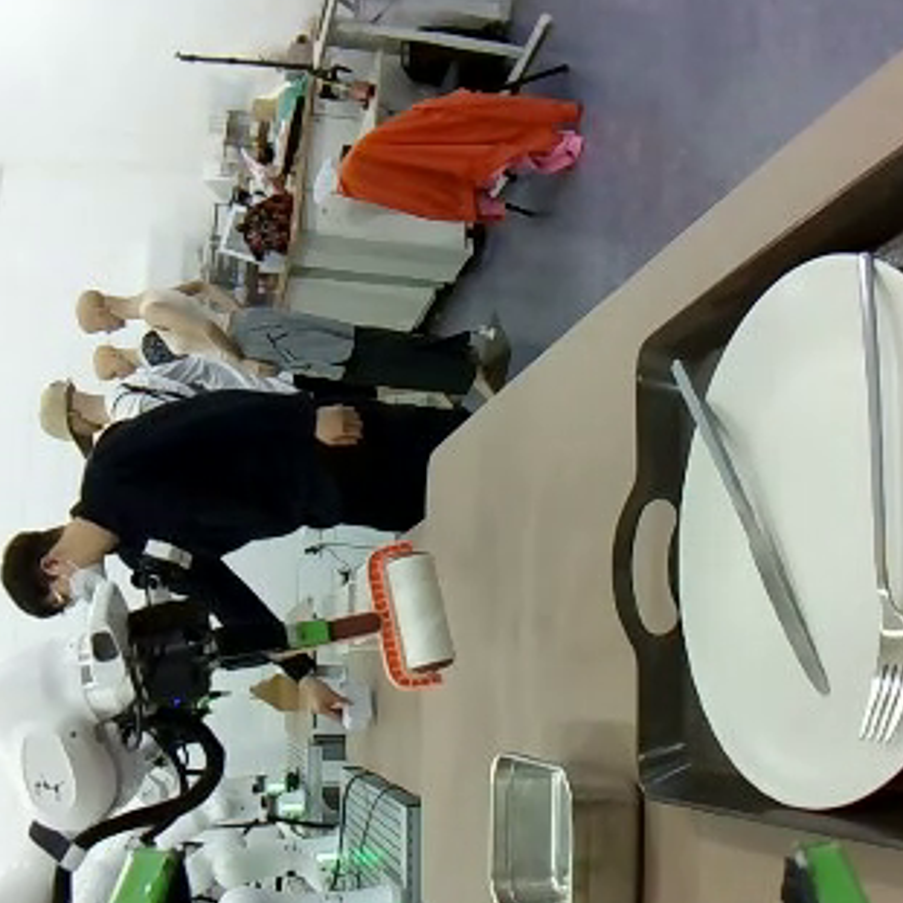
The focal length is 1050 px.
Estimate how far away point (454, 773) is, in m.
1.18
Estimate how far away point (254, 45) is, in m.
3.87
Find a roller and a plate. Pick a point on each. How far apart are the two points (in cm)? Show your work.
Roller: pixel (405, 587), depth ~ 95.2 cm
Plate: pixel (785, 393), depth ~ 52.1 cm
Difference across the image ~ 25.5 cm
Depth difference = 95.2 - 52.1 = 43.1 cm
Straight-line distance = sqrt(difference across the image**2 + depth difference**2) = sqrt(25.5**2 + 43.1**2) = 50.1 cm
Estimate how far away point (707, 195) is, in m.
2.44
